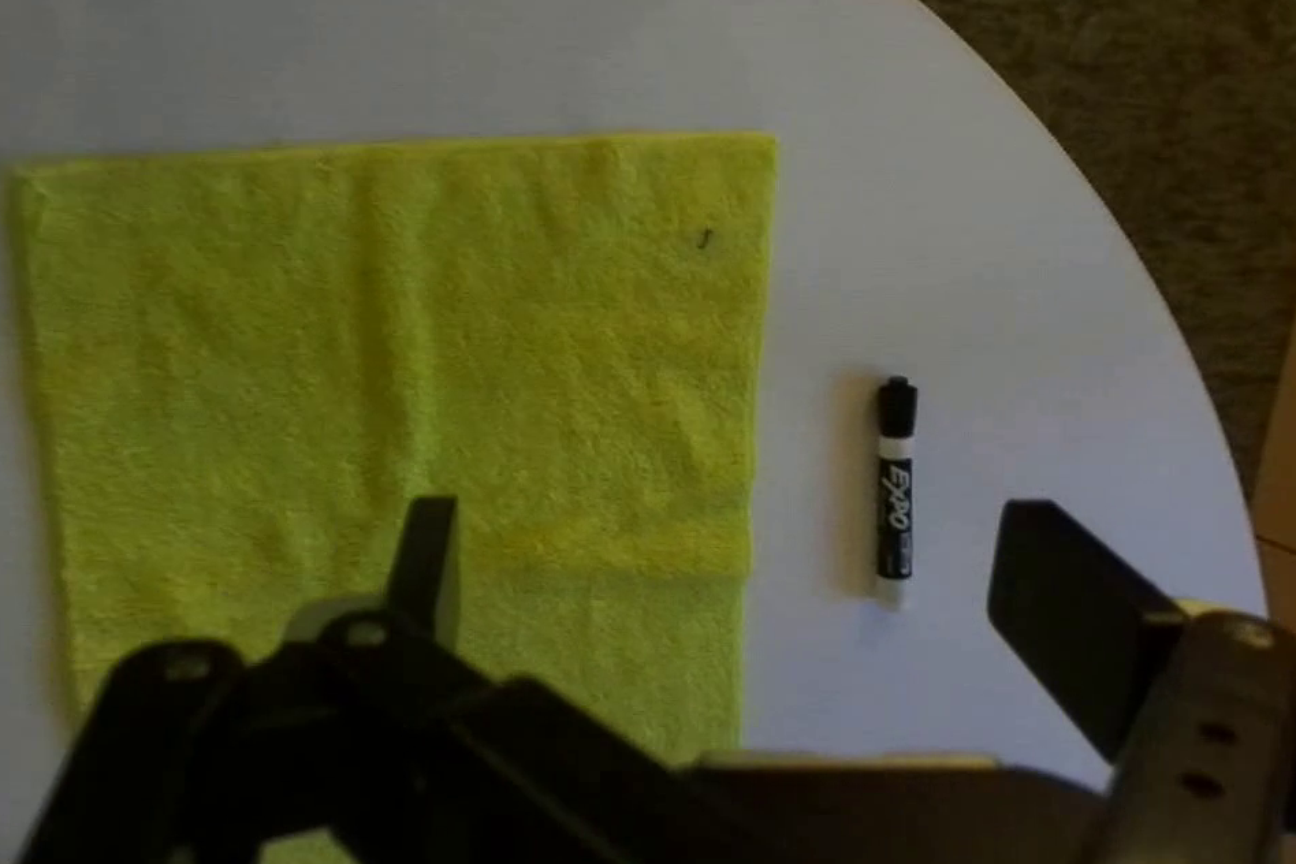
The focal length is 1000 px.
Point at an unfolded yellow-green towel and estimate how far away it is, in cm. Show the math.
Location: (535, 362)
Opposite edges: (29, 408), (755, 448)
Size in the image = sqrt((755 - 29)**2 + (448 - 408)**2) = 727 px
True size ~ 32.0 cm
Depth = focal length * true size / size in the image = 1000 * 32.0 / 727 = 44.0 cm
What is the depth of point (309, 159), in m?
0.407
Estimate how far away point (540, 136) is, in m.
0.429
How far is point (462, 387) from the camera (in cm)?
44.3
